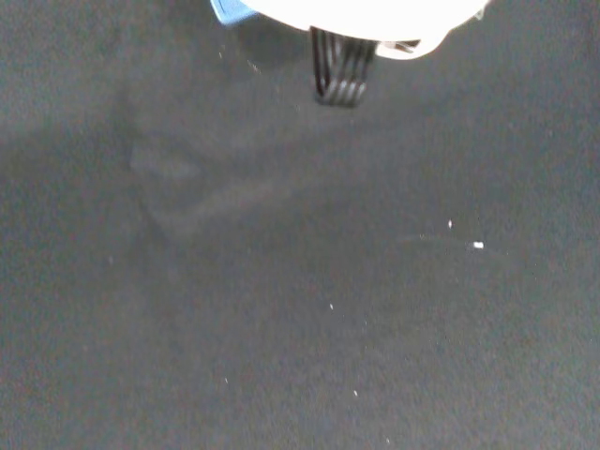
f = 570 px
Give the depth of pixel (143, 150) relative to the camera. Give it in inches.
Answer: 12.5 in
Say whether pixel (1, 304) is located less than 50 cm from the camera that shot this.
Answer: Yes
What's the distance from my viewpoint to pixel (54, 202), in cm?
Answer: 32.0 cm
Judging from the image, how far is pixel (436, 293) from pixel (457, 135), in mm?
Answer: 84 mm
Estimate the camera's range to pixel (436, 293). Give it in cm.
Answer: 30.0 cm
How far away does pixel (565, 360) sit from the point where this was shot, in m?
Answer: 0.293 m
